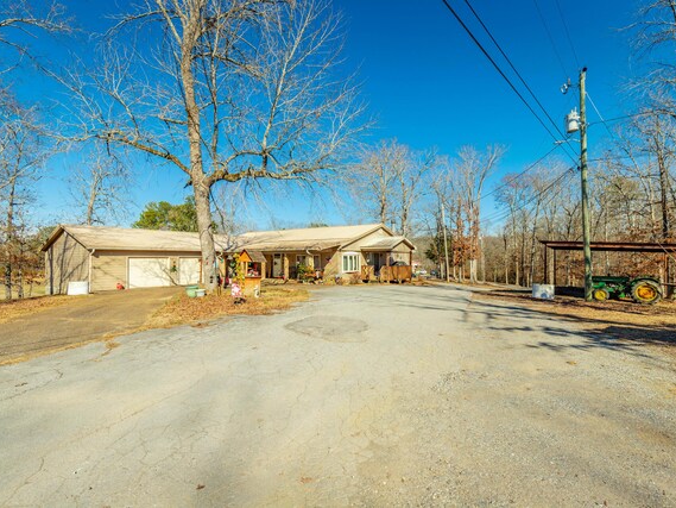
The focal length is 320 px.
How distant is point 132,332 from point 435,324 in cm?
714

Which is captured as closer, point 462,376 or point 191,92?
point 462,376

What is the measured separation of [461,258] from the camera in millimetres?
30853

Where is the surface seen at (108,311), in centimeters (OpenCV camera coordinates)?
(-724, 182, 1030)

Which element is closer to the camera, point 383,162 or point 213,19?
point 213,19

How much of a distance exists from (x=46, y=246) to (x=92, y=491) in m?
26.7

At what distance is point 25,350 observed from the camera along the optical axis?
5916mm

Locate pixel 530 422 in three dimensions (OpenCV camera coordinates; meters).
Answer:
(1.94, 1.71, 3.22)

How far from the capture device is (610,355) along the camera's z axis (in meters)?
5.50

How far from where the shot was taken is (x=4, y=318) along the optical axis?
30.4 ft

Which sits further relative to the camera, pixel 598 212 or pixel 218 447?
pixel 598 212

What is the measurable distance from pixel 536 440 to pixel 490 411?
62 centimetres

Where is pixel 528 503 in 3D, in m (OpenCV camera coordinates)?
(1.27, 1.67, 2.13)

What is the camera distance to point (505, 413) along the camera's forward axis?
344cm

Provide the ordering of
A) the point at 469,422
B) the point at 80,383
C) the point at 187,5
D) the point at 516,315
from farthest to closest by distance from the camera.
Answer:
the point at 187,5, the point at 516,315, the point at 80,383, the point at 469,422

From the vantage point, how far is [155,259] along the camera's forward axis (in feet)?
71.2

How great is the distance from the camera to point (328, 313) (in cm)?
931

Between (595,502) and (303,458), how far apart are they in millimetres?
2112

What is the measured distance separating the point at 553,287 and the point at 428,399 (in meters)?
13.0

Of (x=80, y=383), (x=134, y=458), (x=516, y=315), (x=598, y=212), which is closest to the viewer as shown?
(x=134, y=458)

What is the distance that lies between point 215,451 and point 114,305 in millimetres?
11209

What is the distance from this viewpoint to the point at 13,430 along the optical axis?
3.20m

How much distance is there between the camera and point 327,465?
2.64 m
